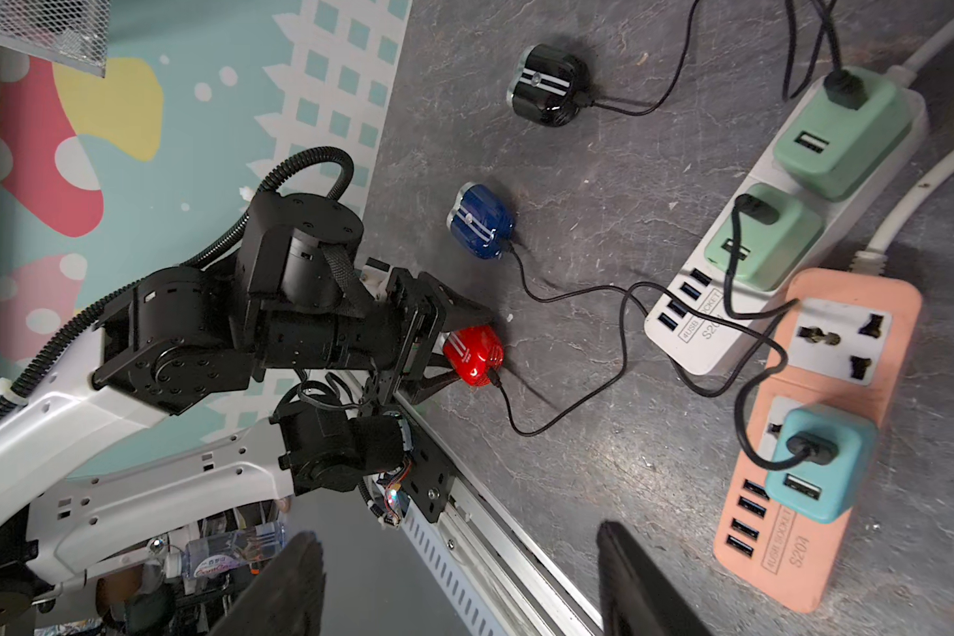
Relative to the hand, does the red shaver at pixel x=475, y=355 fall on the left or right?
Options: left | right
right
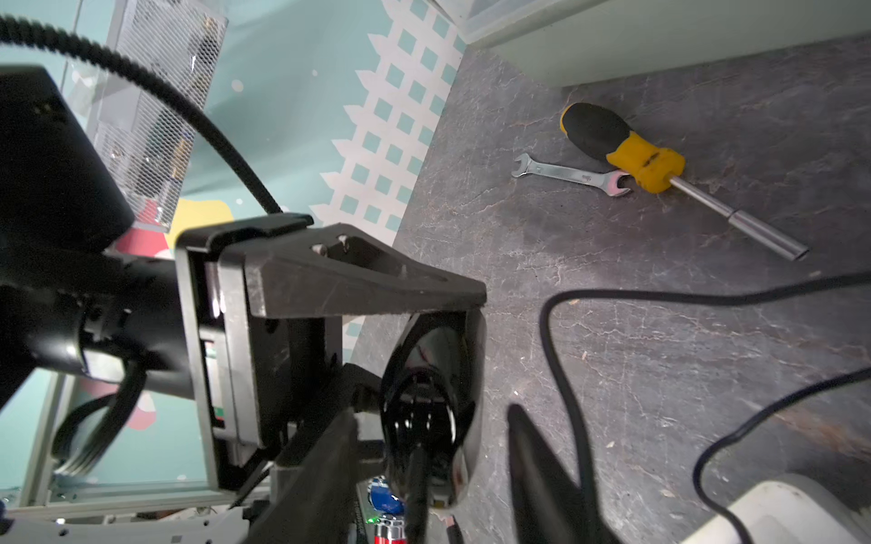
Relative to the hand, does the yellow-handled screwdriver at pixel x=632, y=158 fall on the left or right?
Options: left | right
right
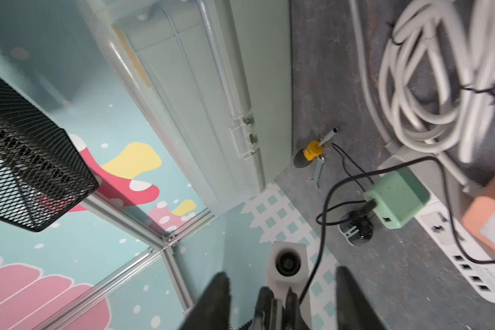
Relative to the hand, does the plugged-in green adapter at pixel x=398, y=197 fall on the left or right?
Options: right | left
right
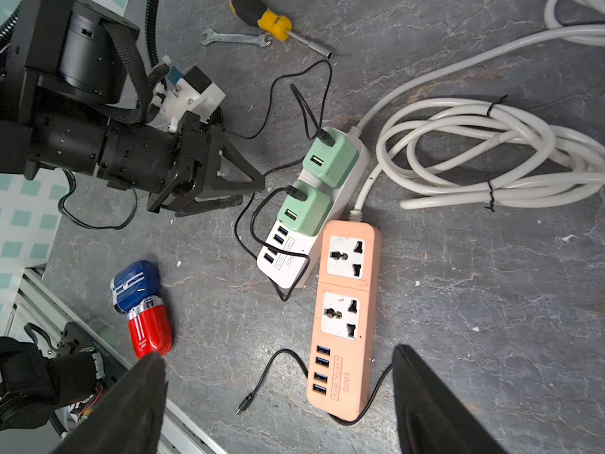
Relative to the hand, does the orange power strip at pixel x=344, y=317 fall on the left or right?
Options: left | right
right
